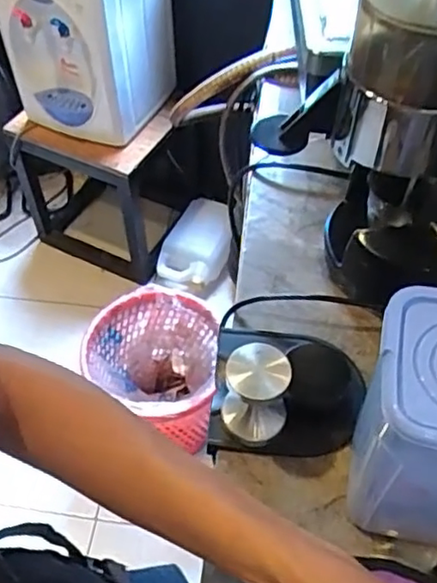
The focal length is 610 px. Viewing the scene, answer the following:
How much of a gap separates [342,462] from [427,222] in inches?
8.82

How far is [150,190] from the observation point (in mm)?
2000

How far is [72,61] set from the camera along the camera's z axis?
137.9cm

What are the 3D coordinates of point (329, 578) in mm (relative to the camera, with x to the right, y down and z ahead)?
(54, 140, 298)

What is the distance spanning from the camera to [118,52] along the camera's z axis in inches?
52.51

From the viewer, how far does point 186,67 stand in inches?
63.64

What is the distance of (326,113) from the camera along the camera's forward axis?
525 millimetres

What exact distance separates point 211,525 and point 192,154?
159.6 cm

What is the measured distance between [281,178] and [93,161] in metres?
0.85

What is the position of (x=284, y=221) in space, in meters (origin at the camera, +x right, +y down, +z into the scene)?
(0.076, -0.083, 0.712)

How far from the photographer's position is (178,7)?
4.927ft

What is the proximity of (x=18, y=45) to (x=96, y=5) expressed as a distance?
252 millimetres

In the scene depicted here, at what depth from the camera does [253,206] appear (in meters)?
0.74

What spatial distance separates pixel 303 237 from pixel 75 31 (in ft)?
2.83

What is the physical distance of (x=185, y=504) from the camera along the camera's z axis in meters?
0.33

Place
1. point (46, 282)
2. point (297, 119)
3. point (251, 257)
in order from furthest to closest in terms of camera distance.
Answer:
point (46, 282)
point (251, 257)
point (297, 119)

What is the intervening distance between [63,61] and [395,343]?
1.24m

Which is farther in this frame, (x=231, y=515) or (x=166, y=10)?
(x=166, y=10)

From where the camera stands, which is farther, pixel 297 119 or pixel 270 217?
pixel 270 217

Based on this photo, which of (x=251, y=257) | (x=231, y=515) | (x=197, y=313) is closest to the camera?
(x=231, y=515)

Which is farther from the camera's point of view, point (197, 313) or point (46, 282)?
point (46, 282)

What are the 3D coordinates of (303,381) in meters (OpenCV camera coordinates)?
(0.072, 0.077, 0.523)

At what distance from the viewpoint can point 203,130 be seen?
1.72m
